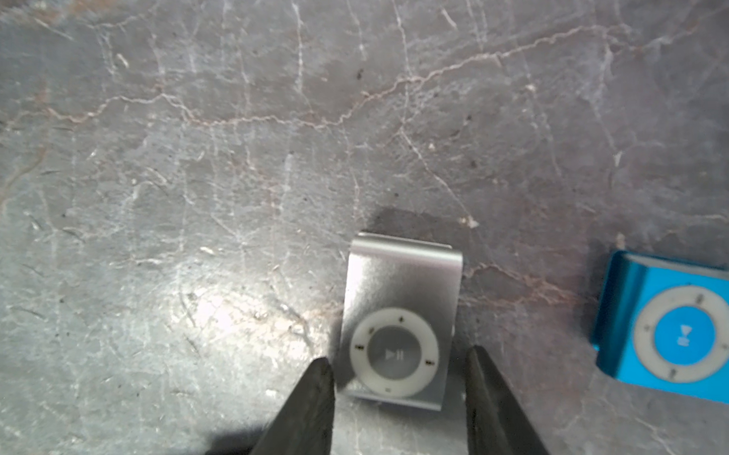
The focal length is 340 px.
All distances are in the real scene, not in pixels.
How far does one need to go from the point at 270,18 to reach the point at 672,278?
0.117 meters

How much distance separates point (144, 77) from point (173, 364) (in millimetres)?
82

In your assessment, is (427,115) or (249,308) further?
(249,308)

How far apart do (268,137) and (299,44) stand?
25 mm

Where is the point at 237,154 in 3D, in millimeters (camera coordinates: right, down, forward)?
(-36, -20, 99)

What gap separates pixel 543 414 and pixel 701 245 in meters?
0.060

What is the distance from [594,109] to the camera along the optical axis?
7.9cm

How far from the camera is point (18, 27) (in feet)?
0.342

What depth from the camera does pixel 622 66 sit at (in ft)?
0.249

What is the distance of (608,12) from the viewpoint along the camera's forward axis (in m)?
0.074

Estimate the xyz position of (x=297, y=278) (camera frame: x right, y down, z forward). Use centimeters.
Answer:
(-1.9, 1.3, 10.4)

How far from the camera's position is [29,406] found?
13.1 cm

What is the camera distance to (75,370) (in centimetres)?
12.5

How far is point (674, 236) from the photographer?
8.2cm

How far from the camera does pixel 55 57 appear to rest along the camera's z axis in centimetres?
10.4

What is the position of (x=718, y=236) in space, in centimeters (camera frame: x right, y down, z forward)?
(9.1, 0.2, 8.0)

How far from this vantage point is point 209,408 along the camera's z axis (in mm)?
118

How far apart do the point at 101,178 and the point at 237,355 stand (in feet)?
0.213

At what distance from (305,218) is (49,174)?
0.082 metres

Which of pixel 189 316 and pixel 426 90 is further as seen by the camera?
pixel 189 316
